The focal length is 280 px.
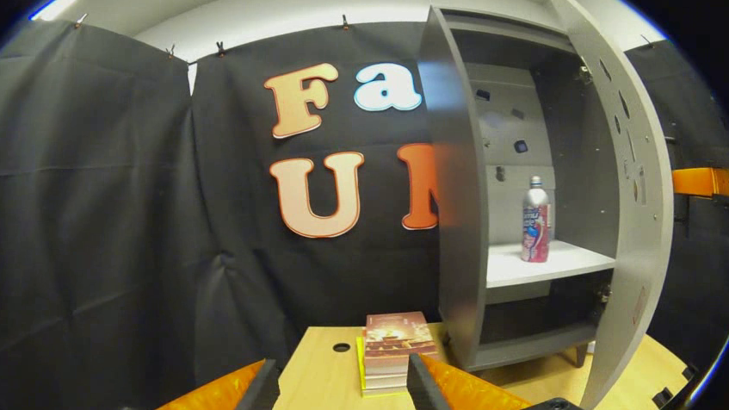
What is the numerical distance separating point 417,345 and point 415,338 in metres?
0.04

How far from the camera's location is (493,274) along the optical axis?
1.492ft

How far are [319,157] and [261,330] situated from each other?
2.575ft

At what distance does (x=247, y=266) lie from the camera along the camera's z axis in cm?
92.4

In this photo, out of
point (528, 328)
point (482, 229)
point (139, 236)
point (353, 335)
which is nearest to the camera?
point (482, 229)

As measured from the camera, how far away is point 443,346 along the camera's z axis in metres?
0.68

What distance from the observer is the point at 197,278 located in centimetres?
74.9

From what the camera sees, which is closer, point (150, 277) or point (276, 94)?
point (150, 277)

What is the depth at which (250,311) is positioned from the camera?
903mm

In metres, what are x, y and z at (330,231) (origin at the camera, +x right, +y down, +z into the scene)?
(-0.115, 0.102, 0.931)

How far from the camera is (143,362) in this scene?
1.431ft

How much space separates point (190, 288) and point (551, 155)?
4.030 ft

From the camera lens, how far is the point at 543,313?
0.54m

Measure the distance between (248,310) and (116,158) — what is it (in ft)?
2.52

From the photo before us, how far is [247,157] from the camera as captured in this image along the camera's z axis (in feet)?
3.09

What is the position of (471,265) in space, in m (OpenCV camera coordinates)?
(0.206, 0.125, 0.485)

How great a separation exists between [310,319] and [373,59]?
3.820 feet

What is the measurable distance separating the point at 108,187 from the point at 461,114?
85.4cm

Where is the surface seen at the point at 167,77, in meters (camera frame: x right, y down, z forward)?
(-0.723, -0.594, 0.750)

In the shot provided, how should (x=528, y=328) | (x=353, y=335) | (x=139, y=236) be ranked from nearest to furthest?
1. (x=528, y=328)
2. (x=139, y=236)
3. (x=353, y=335)

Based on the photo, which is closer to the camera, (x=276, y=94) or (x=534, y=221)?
(x=534, y=221)

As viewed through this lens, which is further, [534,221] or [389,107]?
[389,107]

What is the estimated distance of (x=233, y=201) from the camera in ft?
3.02
